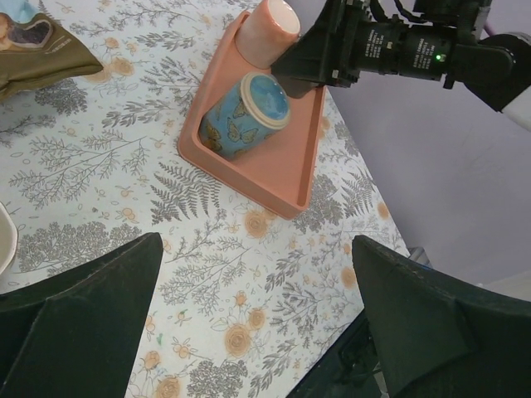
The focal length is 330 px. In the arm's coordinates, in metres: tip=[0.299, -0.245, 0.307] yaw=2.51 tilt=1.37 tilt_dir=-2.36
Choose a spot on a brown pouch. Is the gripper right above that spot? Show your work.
Brown pouch: pixel (41, 50)
Where the gripper would land: (104, 306)
Error right in the picture ≈ -0.126 m
Error up in the picture ≈ 0.237 m
Picture right, in the arm's axes = (cos(yaw), sin(yaw)) = (cos(2.51), sin(2.51)) = (-0.807, 0.590)
Picture up, in the arm's axes = (-sin(yaw), cos(yaw)) = (-0.590, -0.807)
Move = error right × picture right + error up × picture up = -0.126 × (-0.807, 0.590) + 0.237 × (-0.590, -0.807) = (-0.038, -0.266) m
New position = tip + move = (0.299, -0.245) + (-0.038, -0.266) = (0.261, -0.511) m
Distance to move = √((-0.038)² + (-0.266)²) = 0.269 m
Lined up (within 0.02 m)? 0.269 ≥ 0.02, so no
